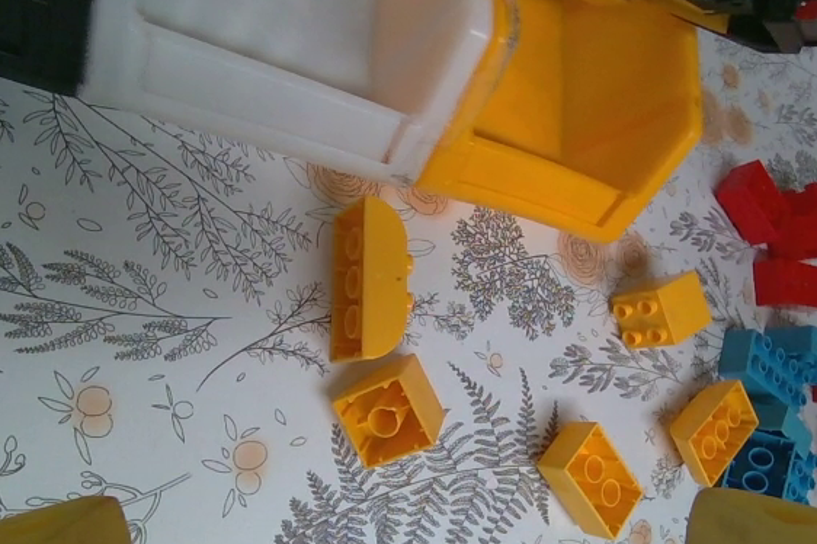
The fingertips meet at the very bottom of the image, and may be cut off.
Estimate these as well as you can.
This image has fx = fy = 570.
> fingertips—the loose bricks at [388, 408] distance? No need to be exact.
13 cm.
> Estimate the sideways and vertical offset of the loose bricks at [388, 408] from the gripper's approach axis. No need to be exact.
Left by 1 cm, then down by 6 cm.
